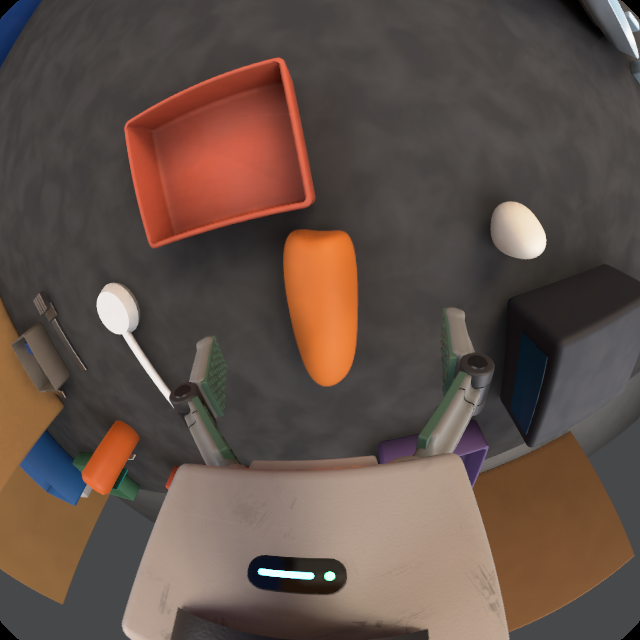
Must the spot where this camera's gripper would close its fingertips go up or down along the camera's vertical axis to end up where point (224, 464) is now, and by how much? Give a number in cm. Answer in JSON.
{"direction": "down", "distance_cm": 4.0}

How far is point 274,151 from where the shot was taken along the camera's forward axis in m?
0.169

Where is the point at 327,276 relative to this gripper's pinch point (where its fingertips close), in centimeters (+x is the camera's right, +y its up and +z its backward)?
(0.0, 4.0, -1.1)

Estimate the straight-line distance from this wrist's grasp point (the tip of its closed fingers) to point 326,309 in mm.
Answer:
27

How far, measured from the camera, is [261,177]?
0.588 ft

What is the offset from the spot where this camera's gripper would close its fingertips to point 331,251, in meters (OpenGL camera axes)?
(0.003, 0.055, -0.007)

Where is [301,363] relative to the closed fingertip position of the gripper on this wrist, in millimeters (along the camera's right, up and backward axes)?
(-23, -32, -104)

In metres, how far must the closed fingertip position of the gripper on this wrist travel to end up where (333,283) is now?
0.038

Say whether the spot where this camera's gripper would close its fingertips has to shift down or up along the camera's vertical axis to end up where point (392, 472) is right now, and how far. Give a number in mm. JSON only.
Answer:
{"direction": "down", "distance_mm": 23}

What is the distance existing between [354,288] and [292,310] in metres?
0.048

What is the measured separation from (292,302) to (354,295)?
4.5 cm

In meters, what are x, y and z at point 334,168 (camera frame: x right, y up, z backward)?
(0.011, 0.115, -0.178)

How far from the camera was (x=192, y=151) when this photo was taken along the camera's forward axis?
167mm

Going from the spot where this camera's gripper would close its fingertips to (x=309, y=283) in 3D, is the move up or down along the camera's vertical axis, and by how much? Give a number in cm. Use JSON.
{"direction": "up", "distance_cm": 3.6}

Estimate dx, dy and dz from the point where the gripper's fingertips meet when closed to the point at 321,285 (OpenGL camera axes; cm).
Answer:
(-0.4, 3.4, -1.3)

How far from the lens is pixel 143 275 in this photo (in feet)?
0.734

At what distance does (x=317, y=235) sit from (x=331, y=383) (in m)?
0.117

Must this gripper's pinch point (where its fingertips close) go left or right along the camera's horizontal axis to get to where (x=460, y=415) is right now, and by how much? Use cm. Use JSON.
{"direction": "right", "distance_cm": 4.7}

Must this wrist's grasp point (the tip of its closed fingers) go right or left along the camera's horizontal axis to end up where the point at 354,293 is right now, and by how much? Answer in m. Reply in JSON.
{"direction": "right", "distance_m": 0.020}

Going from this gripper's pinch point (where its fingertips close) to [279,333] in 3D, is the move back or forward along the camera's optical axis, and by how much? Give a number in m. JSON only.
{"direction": "forward", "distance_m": 0.089}
